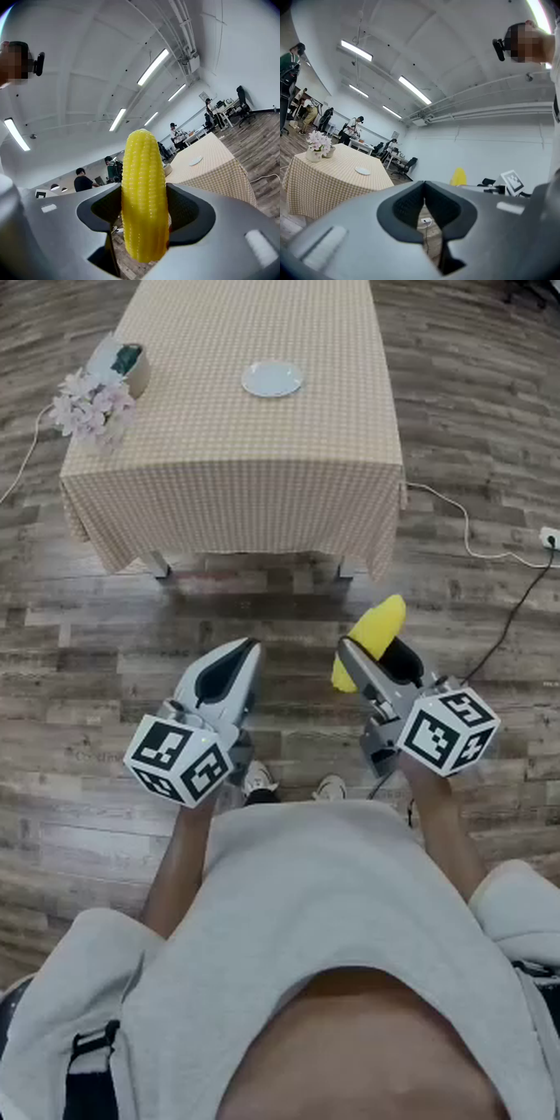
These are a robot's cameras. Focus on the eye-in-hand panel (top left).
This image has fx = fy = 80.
The camera's distance to the plate at [195, 161] comes out to two feet.
From the viewpoint, the spot at [140, 113] is farther than the spot at [82, 138] by approximately four feet.
Between the spot at [212, 170] and the spot at [168, 142], the one that comes first in depth is the spot at [212, 170].
From the lens, the spot at [185, 75] is about ten feet away.
The camera sees the spot at [147, 107] at a depth of sixteen feet.
